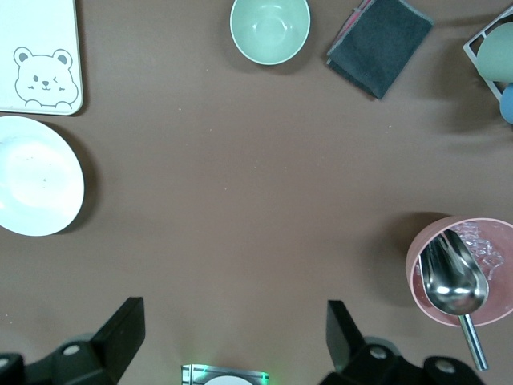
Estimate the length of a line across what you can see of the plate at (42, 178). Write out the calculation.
True size ≈ 21.4 cm
Opposite edges: (42, 123), (42, 235)
Size in pixels = 235 - 123 = 112 px
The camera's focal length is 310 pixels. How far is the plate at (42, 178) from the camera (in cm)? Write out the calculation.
Depth = focal length * true size / size in pixels = 310 * 21.4 / 112 = 59.2 cm
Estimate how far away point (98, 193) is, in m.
0.604
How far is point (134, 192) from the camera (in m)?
0.599
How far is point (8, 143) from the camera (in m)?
0.577
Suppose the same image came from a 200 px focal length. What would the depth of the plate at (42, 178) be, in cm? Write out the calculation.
Depth = focal length * true size / size in pixels = 200 * 21.4 / 112 = 38.2 cm
